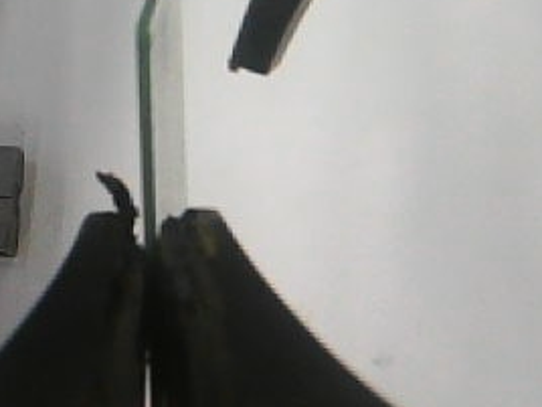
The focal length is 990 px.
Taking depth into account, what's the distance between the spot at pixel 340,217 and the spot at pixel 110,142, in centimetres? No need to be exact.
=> 9 cm.
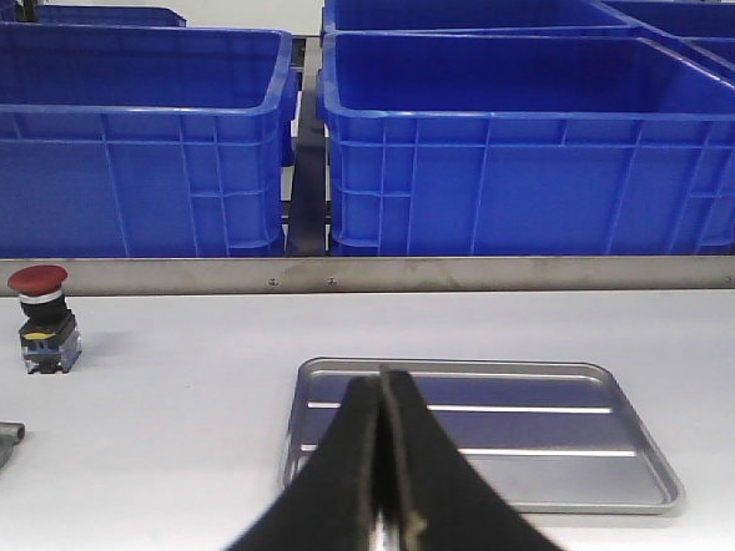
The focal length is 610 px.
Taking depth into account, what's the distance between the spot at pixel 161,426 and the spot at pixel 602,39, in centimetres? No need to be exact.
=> 71 cm.
